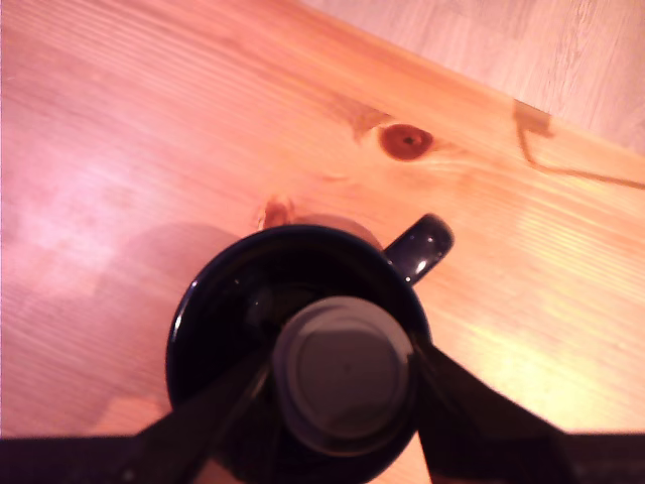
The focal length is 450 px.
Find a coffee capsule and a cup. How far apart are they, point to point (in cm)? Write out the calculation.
Coffee capsule: pixel (343, 378), depth ≈ 10.3 cm
Cup: pixel (203, 291), depth ≈ 14.2 cm
Difference in the image plane ≈ 4.5 cm
Depth difference = 14.2 - 10.3 = 3.9 cm
Straight-line distance = √(difference in the image plane² + depth difference²) = √(4.5² + 3.9²) = 6.0 cm
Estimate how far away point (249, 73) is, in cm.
25.3
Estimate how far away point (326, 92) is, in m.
0.255
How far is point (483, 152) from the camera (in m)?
0.259
